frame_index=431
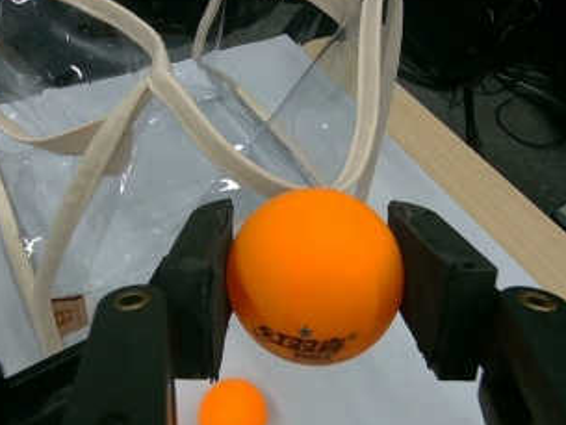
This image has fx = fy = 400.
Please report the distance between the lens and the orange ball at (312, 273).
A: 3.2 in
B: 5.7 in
A

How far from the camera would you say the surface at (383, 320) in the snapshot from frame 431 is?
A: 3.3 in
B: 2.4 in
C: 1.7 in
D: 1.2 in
A

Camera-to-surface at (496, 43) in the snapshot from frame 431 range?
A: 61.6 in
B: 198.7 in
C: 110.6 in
A

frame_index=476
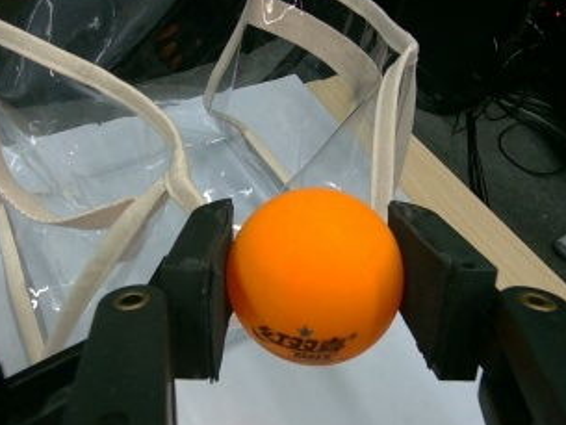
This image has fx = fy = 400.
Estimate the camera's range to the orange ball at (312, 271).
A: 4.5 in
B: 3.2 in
B

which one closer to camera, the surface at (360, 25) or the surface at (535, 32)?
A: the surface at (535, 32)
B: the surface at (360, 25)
B

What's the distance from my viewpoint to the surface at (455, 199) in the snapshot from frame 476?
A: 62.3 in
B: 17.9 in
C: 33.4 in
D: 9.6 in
B

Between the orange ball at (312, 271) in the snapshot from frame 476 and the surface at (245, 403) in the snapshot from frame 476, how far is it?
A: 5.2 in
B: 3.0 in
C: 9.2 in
C

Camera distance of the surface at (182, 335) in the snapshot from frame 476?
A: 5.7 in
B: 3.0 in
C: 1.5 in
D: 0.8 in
B

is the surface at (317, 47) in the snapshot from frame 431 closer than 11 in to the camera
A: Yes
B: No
B

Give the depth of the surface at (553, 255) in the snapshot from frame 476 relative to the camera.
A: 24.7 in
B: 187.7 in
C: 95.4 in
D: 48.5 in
D

